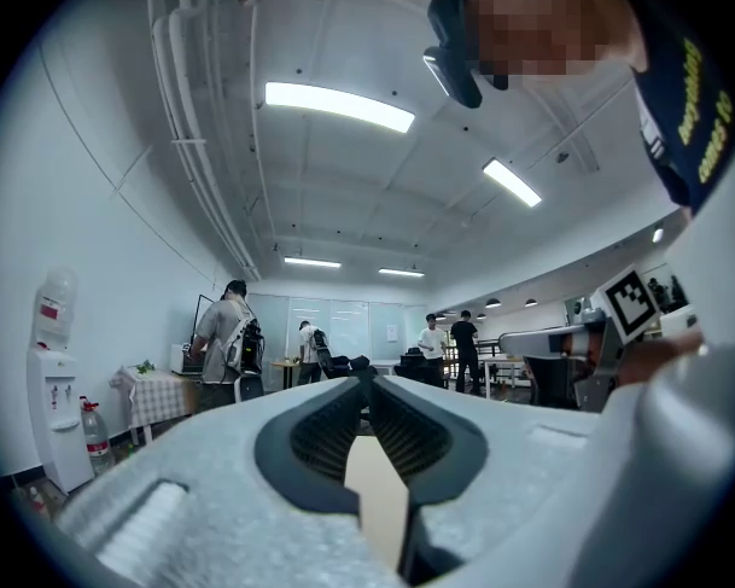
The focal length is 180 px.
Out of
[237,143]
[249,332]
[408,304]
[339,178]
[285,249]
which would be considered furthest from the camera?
[408,304]

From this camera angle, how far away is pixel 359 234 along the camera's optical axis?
429.4 centimetres

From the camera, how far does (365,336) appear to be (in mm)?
4917

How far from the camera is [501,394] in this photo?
2.74 m

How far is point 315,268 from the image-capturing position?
4.89m

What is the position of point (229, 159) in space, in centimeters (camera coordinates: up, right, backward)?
(174.8, -180.0, -169.5)

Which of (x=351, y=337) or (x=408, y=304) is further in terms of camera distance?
(x=408, y=304)

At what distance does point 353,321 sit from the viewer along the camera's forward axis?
16.102 ft

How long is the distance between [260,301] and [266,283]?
49.3 centimetres

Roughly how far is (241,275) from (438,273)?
18.586 feet

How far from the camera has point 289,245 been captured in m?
4.29

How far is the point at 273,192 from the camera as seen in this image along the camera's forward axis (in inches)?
111.53

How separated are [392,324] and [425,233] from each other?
2.69 meters

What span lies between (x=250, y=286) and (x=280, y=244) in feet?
4.36

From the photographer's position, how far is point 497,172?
1516 mm

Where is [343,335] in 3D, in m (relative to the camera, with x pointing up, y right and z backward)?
(-1.088, -0.636, -4.718)

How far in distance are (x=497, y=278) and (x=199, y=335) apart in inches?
196.52

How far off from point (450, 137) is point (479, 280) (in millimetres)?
3323

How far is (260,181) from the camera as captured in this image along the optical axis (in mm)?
2531

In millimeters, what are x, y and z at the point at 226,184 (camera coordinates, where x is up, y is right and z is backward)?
(1773, -2289, -2221)

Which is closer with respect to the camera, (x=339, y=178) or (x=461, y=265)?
(x=339, y=178)

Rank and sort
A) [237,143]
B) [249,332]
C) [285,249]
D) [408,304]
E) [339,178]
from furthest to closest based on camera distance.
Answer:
[408,304] → [285,249] → [339,178] → [237,143] → [249,332]

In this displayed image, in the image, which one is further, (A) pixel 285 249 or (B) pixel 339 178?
(A) pixel 285 249
